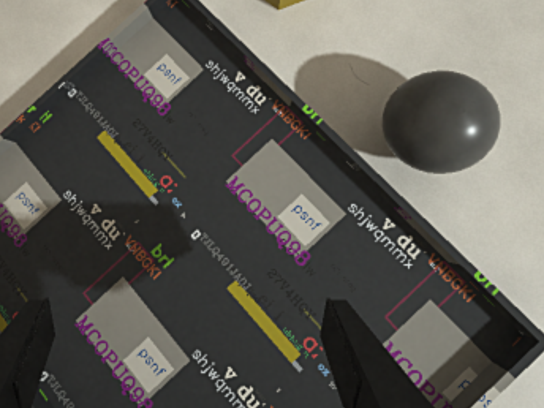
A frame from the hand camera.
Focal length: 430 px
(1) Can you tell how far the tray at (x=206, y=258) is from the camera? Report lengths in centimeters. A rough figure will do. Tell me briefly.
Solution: I'd estimate 19 cm.
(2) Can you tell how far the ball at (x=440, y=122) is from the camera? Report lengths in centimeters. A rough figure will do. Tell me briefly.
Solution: I'd estimate 16 cm.
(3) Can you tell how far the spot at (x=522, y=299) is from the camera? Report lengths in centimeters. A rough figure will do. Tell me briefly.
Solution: I'd estimate 20 cm.
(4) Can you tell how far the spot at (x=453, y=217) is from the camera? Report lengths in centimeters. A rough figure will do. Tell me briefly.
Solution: I'd estimate 20 cm.
